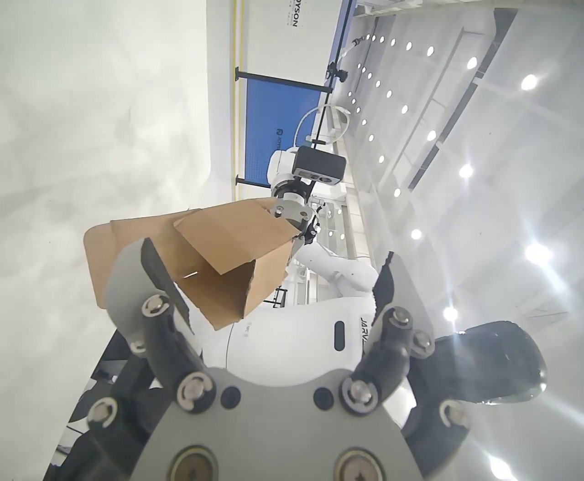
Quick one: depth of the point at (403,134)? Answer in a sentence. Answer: The distance from the camera to the point at (403,134) is 217.9 in.
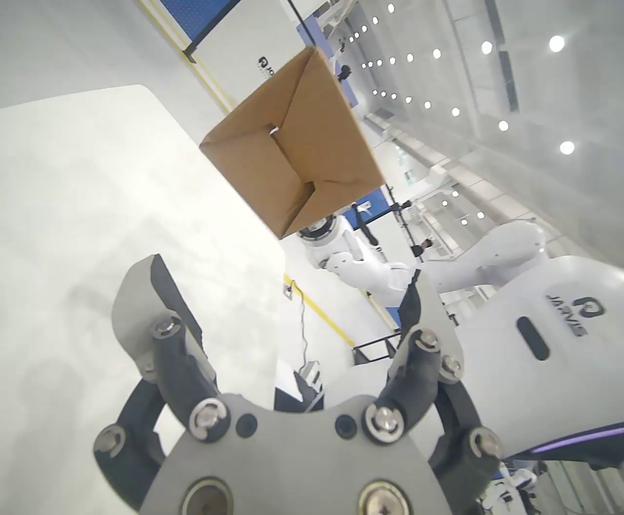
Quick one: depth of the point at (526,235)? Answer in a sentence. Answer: The distance from the camera to the point at (526,235) is 17.4 in.
